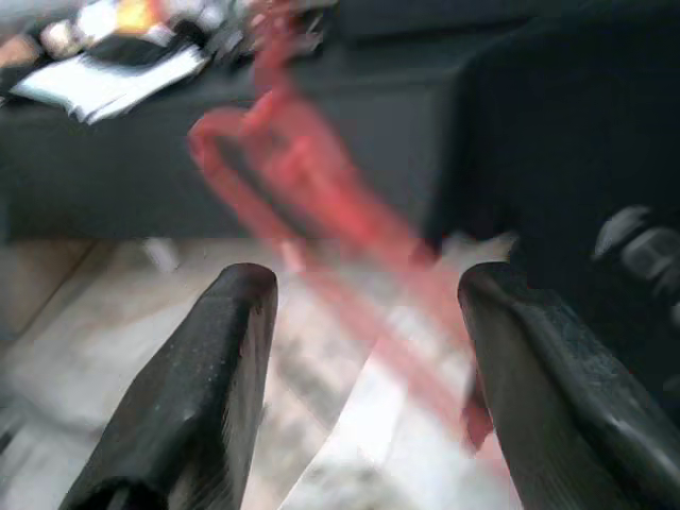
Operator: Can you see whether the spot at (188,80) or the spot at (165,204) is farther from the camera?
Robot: the spot at (165,204)
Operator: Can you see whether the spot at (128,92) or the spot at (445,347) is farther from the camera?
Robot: the spot at (445,347)
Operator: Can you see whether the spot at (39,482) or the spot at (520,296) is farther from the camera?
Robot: the spot at (39,482)
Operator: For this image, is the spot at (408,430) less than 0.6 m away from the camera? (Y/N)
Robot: N
